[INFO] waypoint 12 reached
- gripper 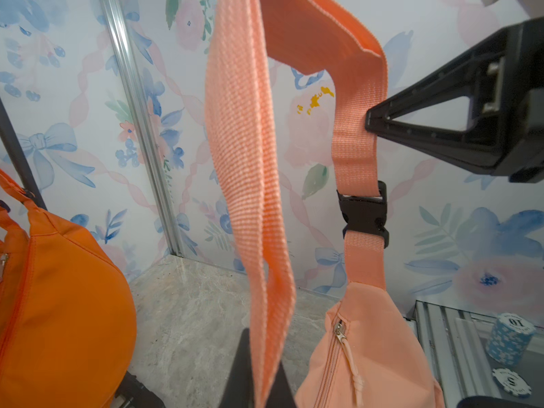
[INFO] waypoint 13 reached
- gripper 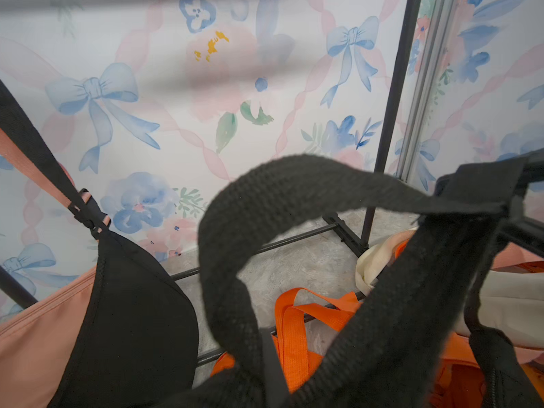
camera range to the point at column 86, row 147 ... 414 millimetres.
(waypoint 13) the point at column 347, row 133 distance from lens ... 664 millimetres.
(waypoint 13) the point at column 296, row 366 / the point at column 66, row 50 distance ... 588 millimetres.
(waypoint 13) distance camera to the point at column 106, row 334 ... 293 millimetres.
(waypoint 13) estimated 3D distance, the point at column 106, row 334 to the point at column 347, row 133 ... 673 millimetres.
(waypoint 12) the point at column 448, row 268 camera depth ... 476 millimetres.
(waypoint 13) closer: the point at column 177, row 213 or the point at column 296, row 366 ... The point at column 296, row 366.
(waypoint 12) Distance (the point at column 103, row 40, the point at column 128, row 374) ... 722 millimetres.
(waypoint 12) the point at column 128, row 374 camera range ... 386 millimetres.
